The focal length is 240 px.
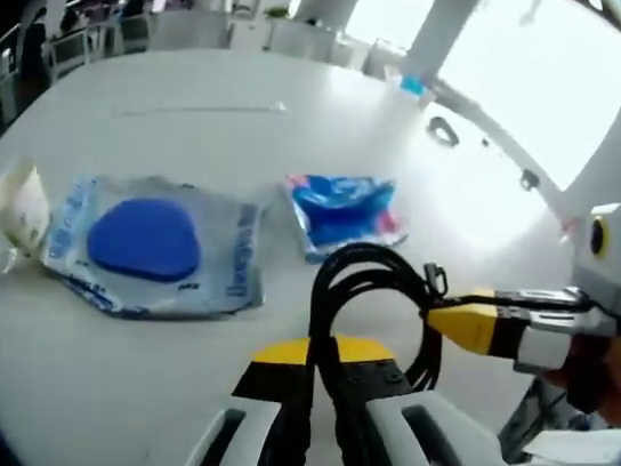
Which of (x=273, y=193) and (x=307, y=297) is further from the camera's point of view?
(x=273, y=193)

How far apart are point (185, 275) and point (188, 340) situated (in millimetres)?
50

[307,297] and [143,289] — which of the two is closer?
[143,289]

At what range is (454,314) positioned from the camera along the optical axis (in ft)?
0.402

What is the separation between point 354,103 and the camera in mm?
556

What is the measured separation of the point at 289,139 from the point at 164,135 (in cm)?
18.3

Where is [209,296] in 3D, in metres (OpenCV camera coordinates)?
(-0.073, 0.046, 0.161)

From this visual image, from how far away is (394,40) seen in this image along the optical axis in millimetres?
2305

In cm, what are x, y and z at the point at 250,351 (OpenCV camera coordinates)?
(-4.3, 8.3, 15.3)

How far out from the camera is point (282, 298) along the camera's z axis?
18.7cm

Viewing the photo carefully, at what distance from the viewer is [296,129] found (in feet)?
1.199

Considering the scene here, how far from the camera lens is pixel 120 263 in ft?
0.480

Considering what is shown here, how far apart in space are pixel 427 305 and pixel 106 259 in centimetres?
24.7

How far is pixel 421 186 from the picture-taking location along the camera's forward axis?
0.376 meters

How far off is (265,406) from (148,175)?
26.1cm

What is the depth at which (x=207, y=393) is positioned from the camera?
0.406 feet

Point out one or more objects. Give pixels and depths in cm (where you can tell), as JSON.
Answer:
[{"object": "coiled black cable", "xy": [367, 284]}, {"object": "blue tissue packet", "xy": [344, 211], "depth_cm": 24.3}, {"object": "white table", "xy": [201, 80], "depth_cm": 42.3}, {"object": "clear bag", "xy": [143, 240]}, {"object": "paper cup", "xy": [18, 200]}]

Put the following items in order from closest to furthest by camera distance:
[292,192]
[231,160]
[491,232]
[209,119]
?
[292,192] < [231,160] < [209,119] < [491,232]
